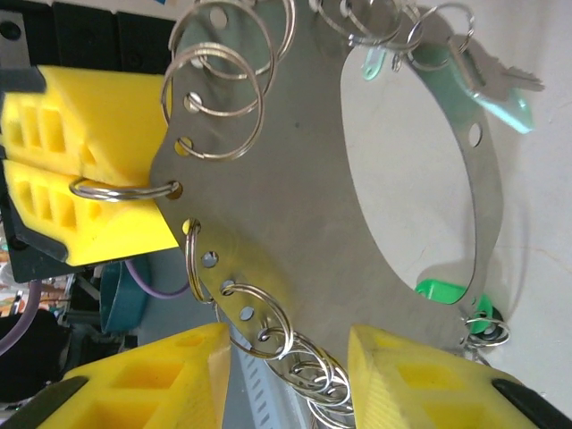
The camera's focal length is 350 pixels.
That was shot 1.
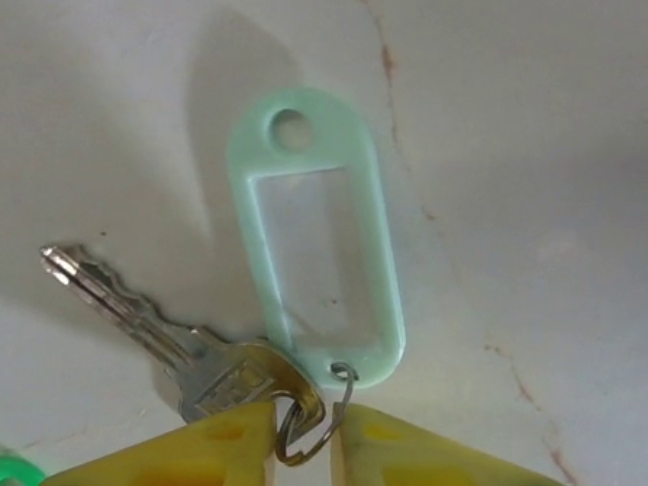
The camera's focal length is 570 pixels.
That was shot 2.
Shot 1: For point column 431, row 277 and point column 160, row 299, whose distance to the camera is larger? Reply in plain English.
Point column 160, row 299, I'd say.
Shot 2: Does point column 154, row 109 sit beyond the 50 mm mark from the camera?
Yep
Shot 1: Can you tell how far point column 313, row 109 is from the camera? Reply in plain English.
That's 92 mm.
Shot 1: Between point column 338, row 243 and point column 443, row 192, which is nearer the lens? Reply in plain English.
Point column 338, row 243 sits closer.
